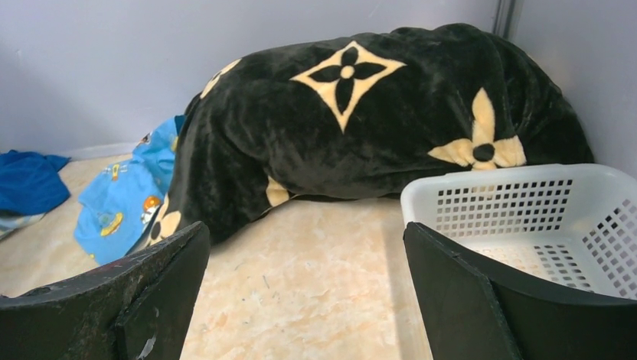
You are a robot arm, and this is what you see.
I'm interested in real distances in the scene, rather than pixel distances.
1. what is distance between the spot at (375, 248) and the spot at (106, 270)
426mm
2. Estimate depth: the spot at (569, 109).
426mm
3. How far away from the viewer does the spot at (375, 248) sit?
483mm
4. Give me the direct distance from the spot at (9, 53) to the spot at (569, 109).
999mm
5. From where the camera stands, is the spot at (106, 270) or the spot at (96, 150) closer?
the spot at (106, 270)
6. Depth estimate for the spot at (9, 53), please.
668mm
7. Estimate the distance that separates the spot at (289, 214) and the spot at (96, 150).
583mm
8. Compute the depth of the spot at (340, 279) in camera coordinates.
457mm
